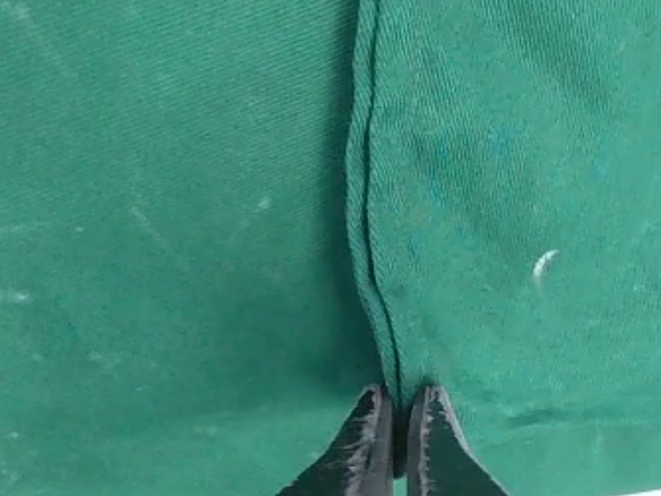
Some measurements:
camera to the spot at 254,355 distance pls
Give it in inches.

6.2 inches

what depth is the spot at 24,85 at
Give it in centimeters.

12.9 centimeters

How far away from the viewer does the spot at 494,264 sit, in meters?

0.152 meters

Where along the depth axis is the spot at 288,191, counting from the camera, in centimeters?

14.3 centimeters

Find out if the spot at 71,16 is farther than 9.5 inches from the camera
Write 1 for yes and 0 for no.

0

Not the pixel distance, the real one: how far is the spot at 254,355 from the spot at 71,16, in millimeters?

69 millimeters

